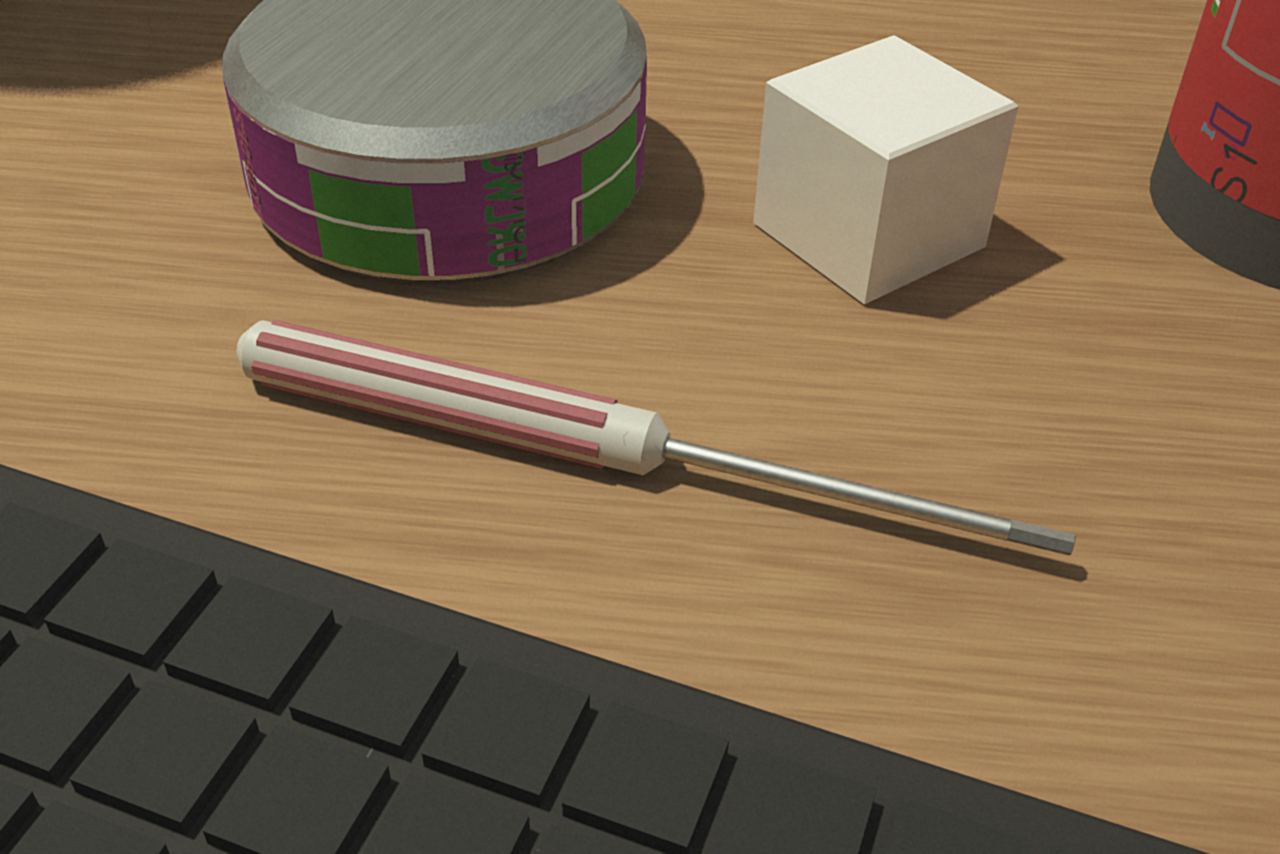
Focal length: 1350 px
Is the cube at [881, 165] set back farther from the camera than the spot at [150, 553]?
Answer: yes
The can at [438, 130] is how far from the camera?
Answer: 24.2 centimetres
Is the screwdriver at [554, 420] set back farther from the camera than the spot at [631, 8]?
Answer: no
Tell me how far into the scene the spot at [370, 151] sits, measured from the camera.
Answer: 24.3 centimetres
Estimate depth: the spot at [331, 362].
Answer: 23.2 centimetres
